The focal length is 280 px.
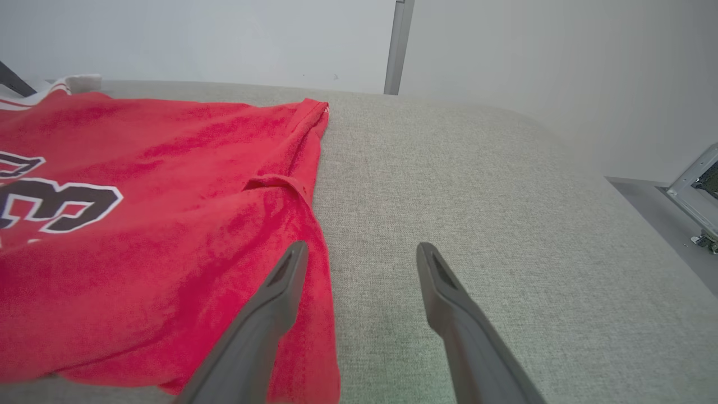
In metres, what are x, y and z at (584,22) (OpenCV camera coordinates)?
(0.433, -0.345, 0.506)

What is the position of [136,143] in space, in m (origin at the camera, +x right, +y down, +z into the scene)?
(-0.166, -0.044, 0.202)

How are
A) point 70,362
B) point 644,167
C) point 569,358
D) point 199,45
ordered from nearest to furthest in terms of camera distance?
point 70,362 → point 569,358 → point 199,45 → point 644,167

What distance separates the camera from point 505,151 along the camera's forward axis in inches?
10.79

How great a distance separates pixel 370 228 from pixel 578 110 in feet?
2.331

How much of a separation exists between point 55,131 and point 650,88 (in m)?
0.993

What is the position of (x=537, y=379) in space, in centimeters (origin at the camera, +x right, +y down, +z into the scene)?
(8.4, 8.3, 12.6)

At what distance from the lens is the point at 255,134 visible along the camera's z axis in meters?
0.228

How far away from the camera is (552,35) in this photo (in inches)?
20.58

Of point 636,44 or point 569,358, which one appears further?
point 636,44

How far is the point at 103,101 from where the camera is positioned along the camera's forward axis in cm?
22.0

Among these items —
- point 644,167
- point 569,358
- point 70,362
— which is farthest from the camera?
point 644,167

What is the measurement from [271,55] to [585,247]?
1.846 ft

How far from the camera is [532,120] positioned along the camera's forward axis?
0.350m

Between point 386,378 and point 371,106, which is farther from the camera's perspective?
point 371,106

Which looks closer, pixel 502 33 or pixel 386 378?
pixel 386 378

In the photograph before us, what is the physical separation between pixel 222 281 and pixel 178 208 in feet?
0.205

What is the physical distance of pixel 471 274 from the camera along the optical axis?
16.2 centimetres

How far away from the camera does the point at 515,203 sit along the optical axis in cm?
21.4

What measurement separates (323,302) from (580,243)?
7.22 inches

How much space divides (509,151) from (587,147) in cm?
60.7

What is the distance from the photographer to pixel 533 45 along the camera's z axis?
21.10 inches

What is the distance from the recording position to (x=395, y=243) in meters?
0.174
